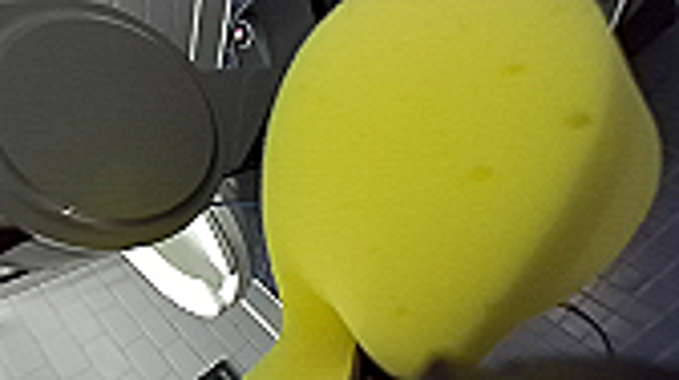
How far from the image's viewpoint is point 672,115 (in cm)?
48.0

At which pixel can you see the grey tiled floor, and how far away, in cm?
[90,325], 115.1 cm

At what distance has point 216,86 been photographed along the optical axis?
225 millimetres

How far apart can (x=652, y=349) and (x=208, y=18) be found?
1.46 m

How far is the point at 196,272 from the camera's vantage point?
0.86m

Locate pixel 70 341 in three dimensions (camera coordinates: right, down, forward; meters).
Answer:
(-0.818, 0.469, 1.105)

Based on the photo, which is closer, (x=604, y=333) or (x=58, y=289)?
(x=604, y=333)

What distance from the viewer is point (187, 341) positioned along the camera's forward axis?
117.8 cm

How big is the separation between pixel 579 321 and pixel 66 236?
0.92 metres

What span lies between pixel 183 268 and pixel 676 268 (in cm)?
103.1

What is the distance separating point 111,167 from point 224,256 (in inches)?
23.83

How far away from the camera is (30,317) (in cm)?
112.0

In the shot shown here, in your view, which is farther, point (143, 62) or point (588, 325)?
point (588, 325)

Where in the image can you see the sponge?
(454, 171)

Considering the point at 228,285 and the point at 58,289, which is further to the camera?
the point at 58,289

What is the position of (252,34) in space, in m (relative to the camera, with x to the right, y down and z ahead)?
(-0.153, -0.314, 0.695)

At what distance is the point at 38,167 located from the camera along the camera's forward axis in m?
0.15

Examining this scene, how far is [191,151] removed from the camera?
0.666 feet

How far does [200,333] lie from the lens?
1.20m
